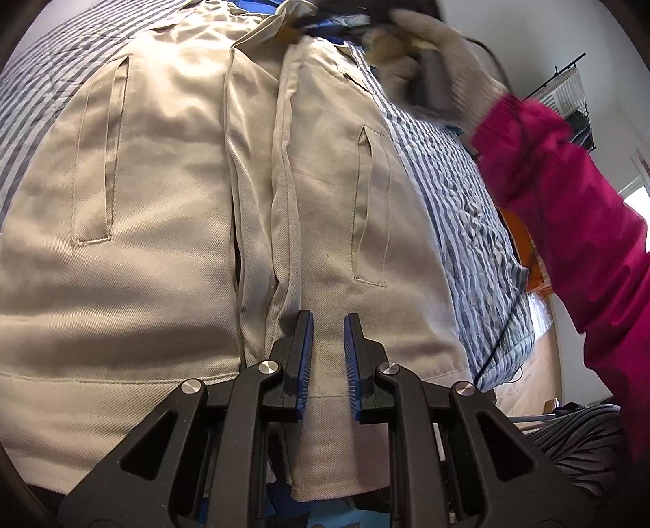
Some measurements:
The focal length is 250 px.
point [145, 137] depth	10.1 centimeters
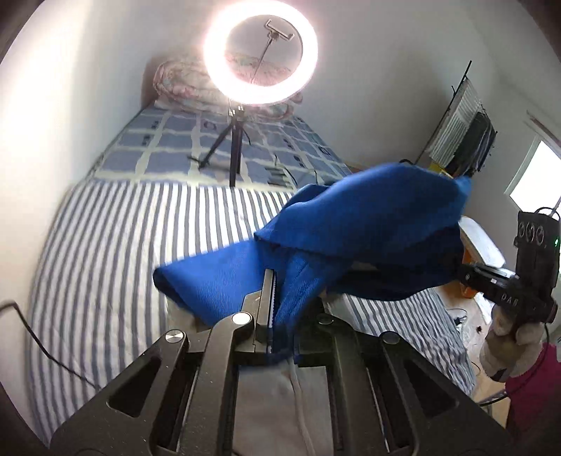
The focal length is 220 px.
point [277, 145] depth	87.6 centimeters
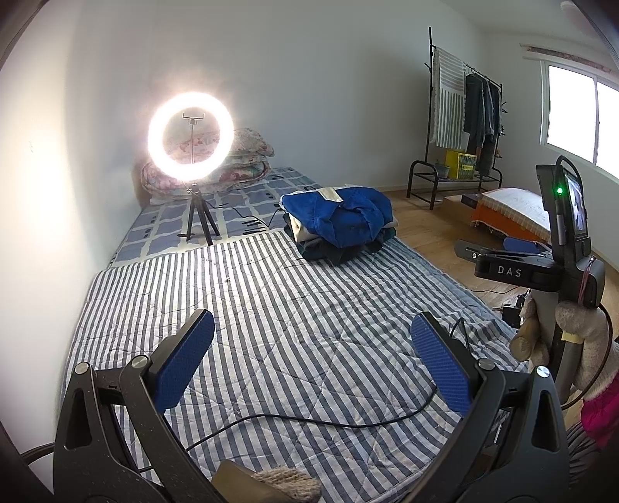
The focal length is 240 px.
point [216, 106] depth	64.9 centimeters
